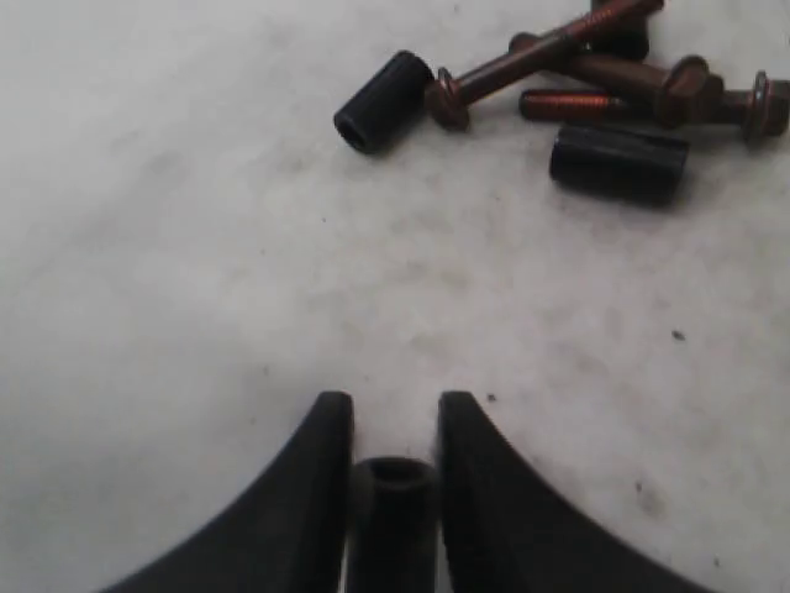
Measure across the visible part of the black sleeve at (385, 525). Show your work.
Actual size: about 1.5 cm
Endpoints: (350, 524), (437, 527)
Apparent size = sqrt((437 - 350)^2 + (527 - 524)^2) = 87 px
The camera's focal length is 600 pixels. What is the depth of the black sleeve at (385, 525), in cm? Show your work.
Depth = focal length * actual size / apparent size = 600 * 1.5 / 87 = 10.3 cm
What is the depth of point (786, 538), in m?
0.126
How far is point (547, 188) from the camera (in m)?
0.182
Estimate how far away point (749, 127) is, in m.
0.167
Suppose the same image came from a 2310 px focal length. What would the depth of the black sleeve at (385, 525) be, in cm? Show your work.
Depth = focal length * actual size / apparent size = 2310 * 1.5 / 87 = 39.8 cm
